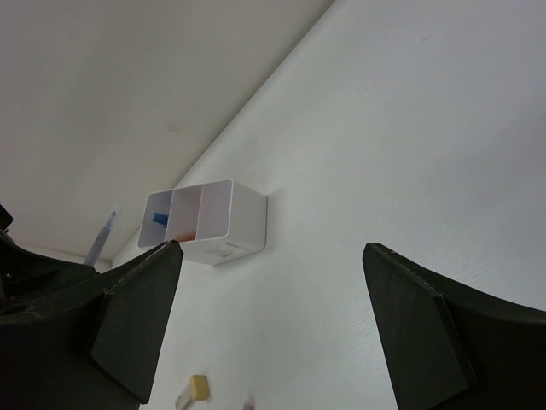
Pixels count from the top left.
Less than 100cm from the camera: is that where the container at pixel <235, 218> is? Reply YES or NO.
=> YES
how far between the container at pixel <235, 218> and the spot at <282, 196>
=> About 8.3cm, straight-line.
Along the viewing direction, how far away is the spot at <287, 292>?
=> It's about 43.4cm away.
Depth of the spot at <403, 43> from the viewer?
=> Estimated at 43.2cm.
Has the spot at <62, 45> got more than 71cm of space between it and the camera? Reply YES or NO.
=> NO
